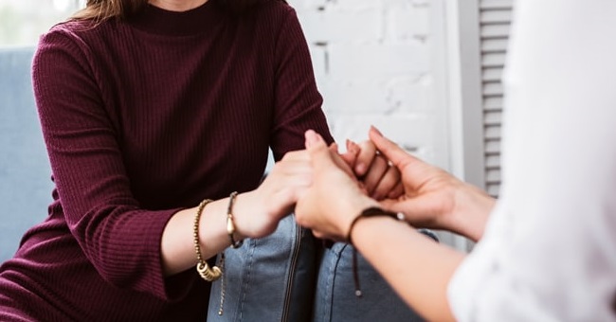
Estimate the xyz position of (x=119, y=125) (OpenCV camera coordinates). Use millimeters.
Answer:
(-278, -52, 1218)

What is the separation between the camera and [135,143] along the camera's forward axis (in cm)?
121

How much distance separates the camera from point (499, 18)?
5.25 feet

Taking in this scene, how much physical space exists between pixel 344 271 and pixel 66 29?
537 mm

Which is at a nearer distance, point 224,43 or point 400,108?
point 224,43

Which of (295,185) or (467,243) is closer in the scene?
(295,185)

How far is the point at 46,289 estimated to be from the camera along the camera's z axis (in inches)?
47.1

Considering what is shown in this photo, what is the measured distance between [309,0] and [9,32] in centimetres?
74

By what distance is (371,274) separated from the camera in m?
1.14

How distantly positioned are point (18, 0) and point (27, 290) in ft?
3.21

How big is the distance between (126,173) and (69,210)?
105 mm

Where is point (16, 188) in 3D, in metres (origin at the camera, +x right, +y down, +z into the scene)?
(-0.55, 0.05, 1.56)

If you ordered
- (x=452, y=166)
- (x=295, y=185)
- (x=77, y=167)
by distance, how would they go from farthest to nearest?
1. (x=452, y=166)
2. (x=77, y=167)
3. (x=295, y=185)

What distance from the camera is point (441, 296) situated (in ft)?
2.18

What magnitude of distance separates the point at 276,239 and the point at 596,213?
2.32ft

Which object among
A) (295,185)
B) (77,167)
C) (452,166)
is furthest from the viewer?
(452,166)

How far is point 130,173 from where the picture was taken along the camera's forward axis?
122 centimetres

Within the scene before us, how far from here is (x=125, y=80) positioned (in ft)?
4.03

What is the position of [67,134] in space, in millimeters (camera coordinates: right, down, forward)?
(-333, -37, 1144)

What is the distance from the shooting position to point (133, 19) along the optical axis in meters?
1.27

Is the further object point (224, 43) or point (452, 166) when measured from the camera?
point (452, 166)

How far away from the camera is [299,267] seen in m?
1.19

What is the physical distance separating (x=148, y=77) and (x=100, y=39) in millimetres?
88
